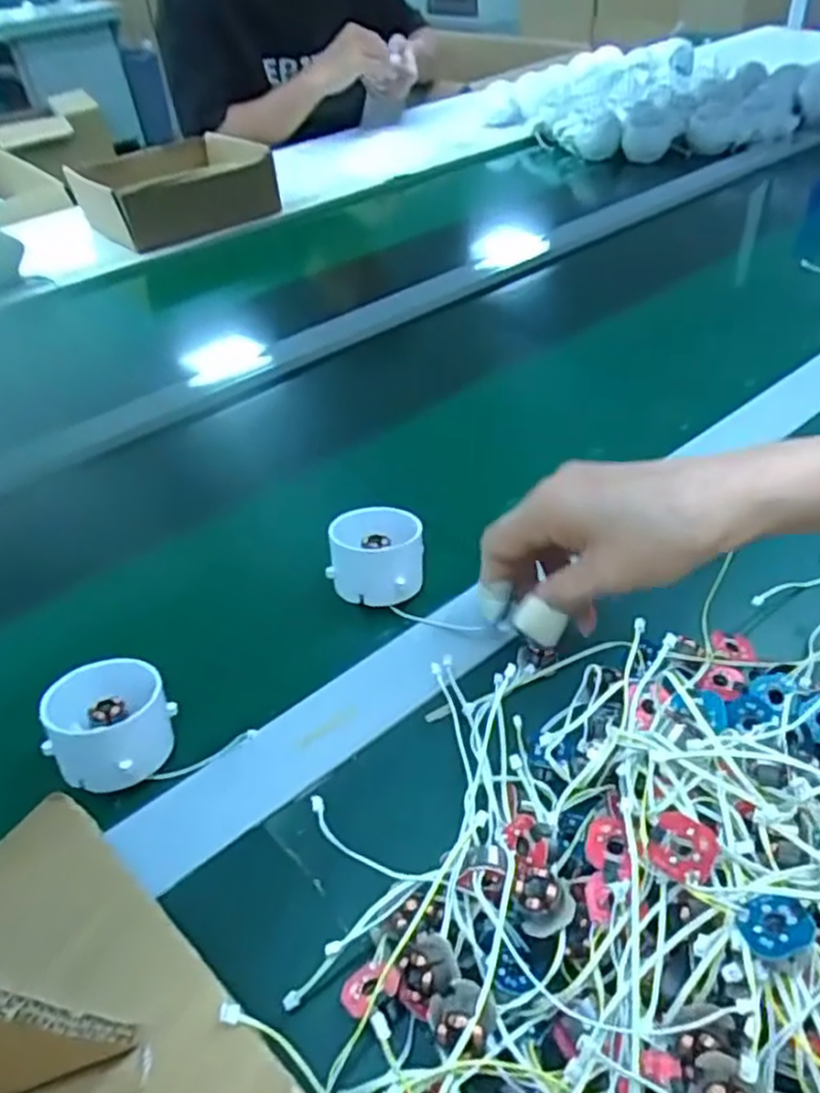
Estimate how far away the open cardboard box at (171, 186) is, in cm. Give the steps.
Endpoints: (85, 215), (276, 171)
Real size ≈ 24.7 cm
Size in the image = sqrt((276 - 85)^2 + (215 - 171)^2) = 196 px
Focal length ≈ 730 px
Depth = focal length * real size / size in the image = 730 * 24.7 / 196 = 92.0 cm
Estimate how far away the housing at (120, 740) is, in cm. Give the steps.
Endpoints: (38, 711), (178, 711)
Real size ≈ 6.3 cm
Size in the image = 178 - 38 = 140 px
Depth = focal length * real size / size in the image = 730 * 6.3 / 140 = 32.9 cm
